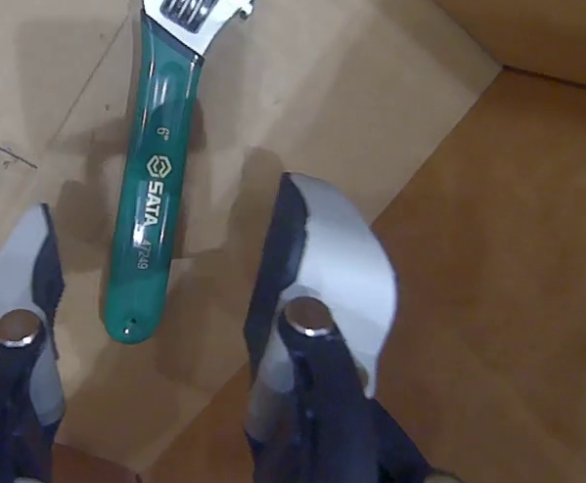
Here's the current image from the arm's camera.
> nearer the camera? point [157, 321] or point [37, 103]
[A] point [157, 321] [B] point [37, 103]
B
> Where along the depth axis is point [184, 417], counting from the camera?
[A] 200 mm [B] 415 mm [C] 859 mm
A
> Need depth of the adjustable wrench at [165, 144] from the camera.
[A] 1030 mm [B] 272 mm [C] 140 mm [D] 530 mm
C
